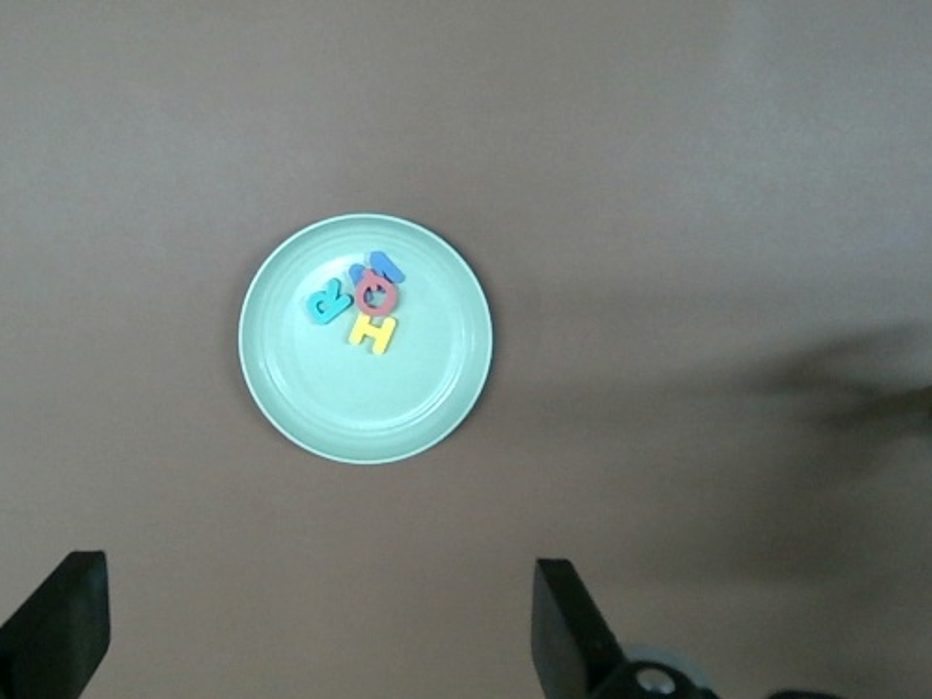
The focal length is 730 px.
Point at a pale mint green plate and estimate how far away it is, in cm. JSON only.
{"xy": [364, 407], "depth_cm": 59.7}
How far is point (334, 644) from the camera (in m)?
0.630
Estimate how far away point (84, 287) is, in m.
0.600
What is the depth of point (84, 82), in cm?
58.0
